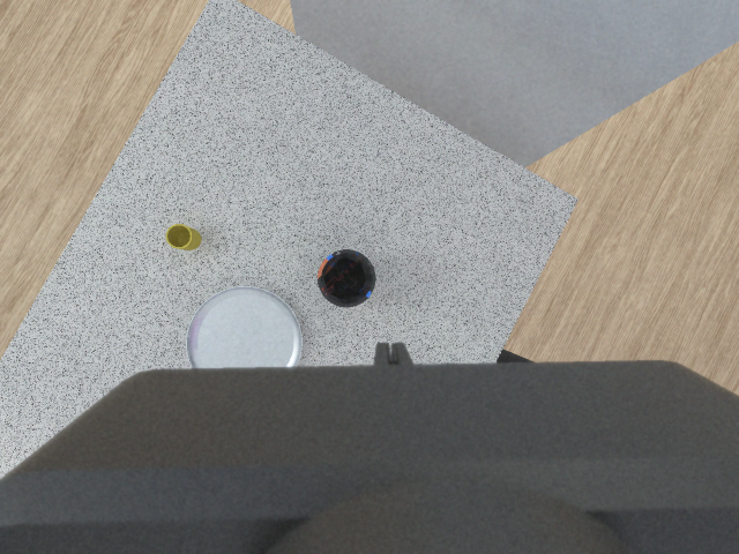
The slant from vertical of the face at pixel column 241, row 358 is 90 degrees.
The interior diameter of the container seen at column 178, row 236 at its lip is 0.03 m.
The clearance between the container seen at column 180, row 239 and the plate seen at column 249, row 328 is 0.08 m.
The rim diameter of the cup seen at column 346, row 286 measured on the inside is 0.07 m.
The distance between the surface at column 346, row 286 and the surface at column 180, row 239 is 0.27 m.
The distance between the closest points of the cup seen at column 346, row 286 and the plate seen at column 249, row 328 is 0.06 m.
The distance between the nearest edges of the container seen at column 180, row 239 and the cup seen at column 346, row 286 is 0.19 m.
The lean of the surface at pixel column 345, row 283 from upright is 90 degrees.
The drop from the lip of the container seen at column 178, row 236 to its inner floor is 0.04 m.
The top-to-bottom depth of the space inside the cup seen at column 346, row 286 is 0.11 m.
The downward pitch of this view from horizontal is 85 degrees.
